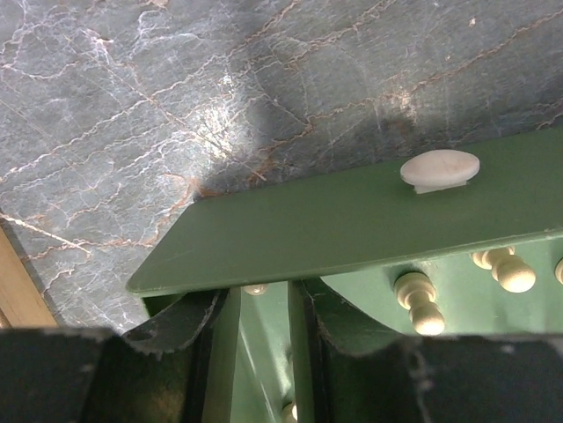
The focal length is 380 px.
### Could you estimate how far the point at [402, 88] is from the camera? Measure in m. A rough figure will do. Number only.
0.14

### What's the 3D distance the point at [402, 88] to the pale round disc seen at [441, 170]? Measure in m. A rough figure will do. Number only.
0.04

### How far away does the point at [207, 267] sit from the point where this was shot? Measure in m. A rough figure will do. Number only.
0.10

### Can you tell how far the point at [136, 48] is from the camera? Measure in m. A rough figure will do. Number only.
0.14

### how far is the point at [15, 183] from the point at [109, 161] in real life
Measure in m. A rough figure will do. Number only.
0.05

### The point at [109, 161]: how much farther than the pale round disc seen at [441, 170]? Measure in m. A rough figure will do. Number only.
0.04

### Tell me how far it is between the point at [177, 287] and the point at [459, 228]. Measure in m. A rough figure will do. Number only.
0.07

